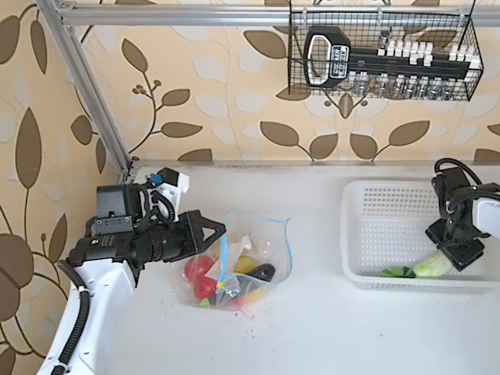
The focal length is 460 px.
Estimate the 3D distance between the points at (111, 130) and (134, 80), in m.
0.172
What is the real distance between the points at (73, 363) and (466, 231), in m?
0.584
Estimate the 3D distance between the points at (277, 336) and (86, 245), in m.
0.459
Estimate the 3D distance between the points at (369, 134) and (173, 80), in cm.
49.6
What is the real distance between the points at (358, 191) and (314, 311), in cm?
28.6
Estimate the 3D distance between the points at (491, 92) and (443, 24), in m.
0.237
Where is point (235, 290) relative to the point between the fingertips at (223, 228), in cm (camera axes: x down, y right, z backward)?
11.1, 1.8, -1.9
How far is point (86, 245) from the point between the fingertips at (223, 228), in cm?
26.1
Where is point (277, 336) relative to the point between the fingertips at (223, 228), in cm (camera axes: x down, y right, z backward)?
22.3, 8.5, -12.1
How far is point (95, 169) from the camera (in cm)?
115.5
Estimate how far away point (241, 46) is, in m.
1.003
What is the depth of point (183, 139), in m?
1.201
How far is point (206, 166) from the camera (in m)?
1.223
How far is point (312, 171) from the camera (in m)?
1.232
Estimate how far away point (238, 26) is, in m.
0.971
